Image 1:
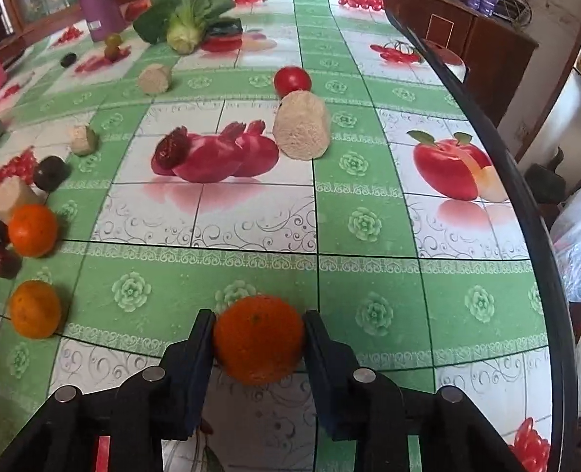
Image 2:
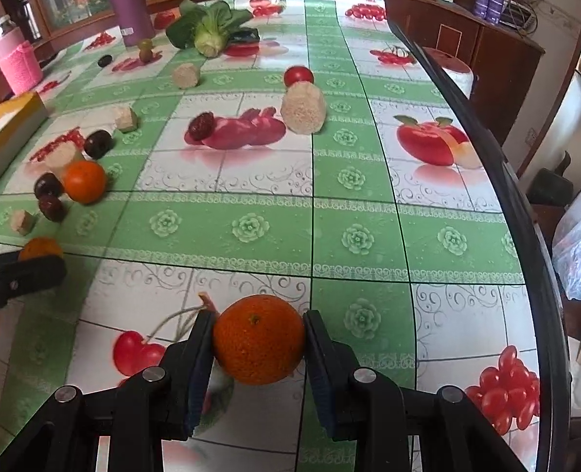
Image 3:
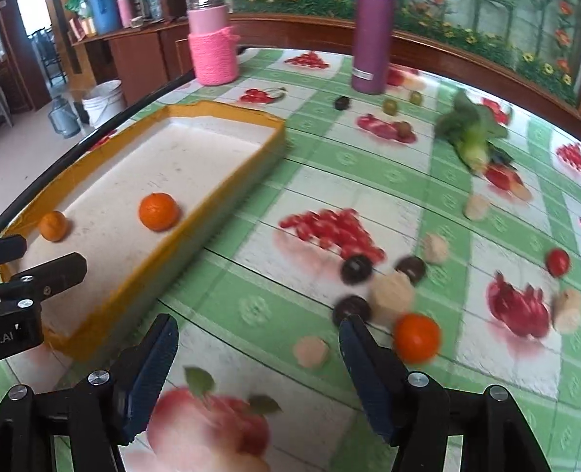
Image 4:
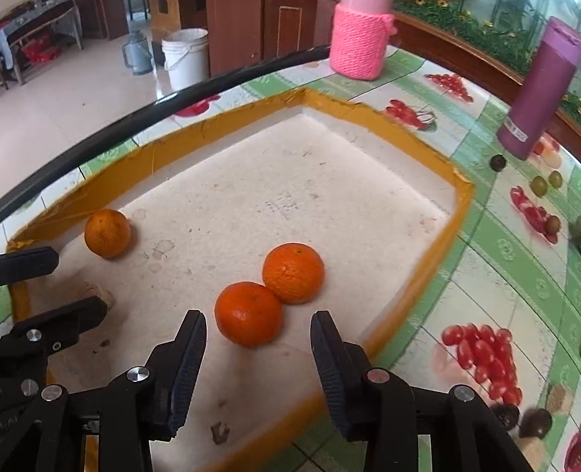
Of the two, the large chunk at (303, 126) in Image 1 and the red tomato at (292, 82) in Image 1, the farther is the red tomato.
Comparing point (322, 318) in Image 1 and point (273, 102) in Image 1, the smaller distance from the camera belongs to point (322, 318) in Image 1.
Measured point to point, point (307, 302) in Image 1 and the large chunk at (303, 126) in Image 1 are ten centimetres apart.
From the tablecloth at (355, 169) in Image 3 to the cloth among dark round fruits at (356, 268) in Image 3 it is fourteen centimetres.
